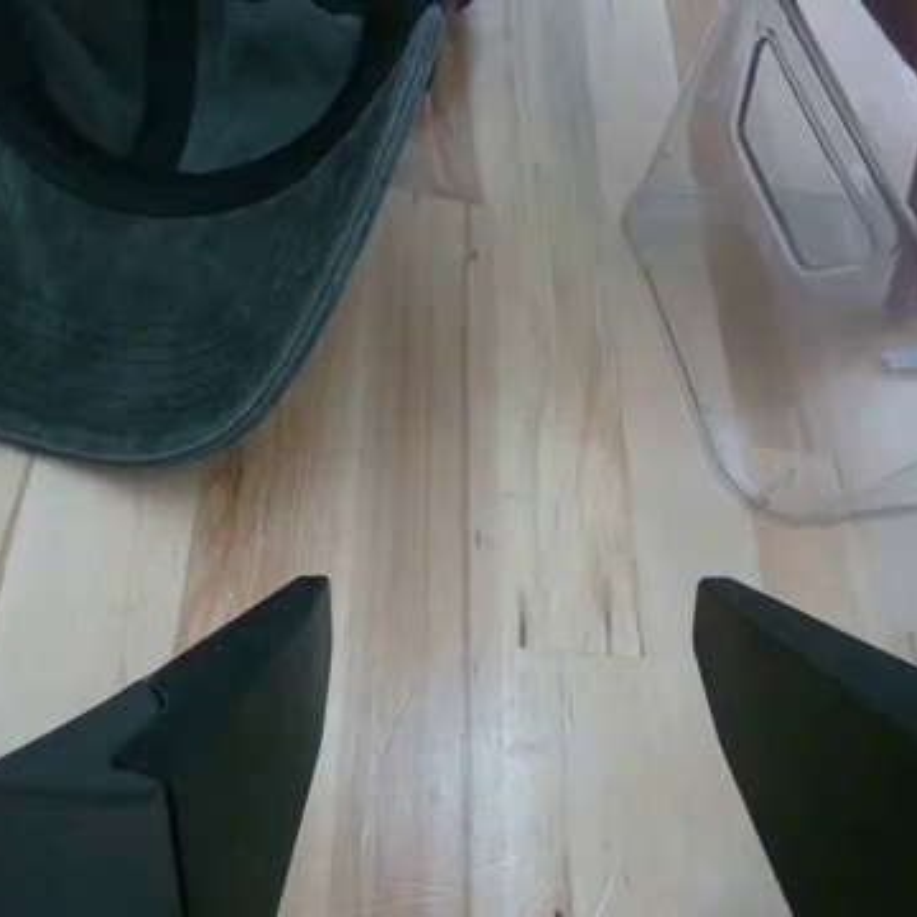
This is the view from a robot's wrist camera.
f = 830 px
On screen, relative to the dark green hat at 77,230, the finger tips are lower.
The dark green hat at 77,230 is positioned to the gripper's left.
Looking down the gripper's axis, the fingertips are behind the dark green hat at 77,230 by 14 cm.
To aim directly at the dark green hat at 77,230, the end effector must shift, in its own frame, up.
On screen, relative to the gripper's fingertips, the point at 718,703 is lower.
